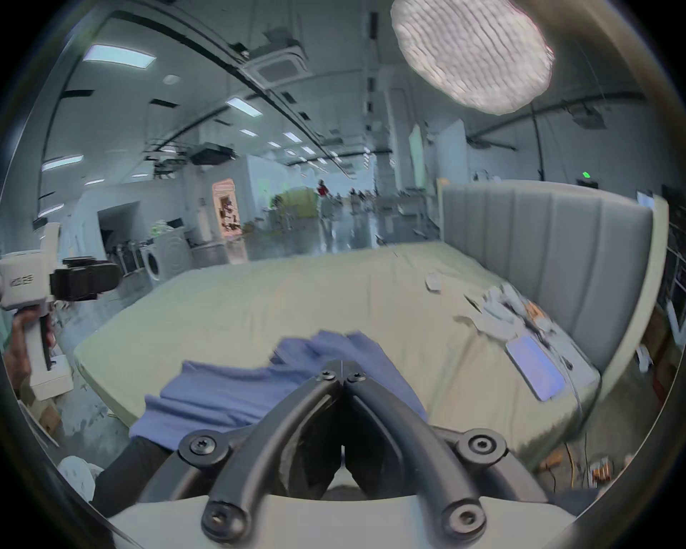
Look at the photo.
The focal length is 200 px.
Input: Camera distance of the spot at x=367, y=103 in feet? Round it.
Output: 17
Input: Work out which of the spot at x=223, y=306 and the spot at x=265, y=219 is closer to the camera.
Output: spot at x=223, y=306
Input: Looking at this photo, what's the depth of the spot at x=261, y=278 in feet? Round it.
Output: 3
Input: Say whether the spot at x=195, y=414 sits closer to the lens than the spot at x=297, y=137 does. (yes/no)
Output: Yes.
Input: Give me the range from the camera to the spot at x=237, y=223. Use feet. Round it.
Output: 22
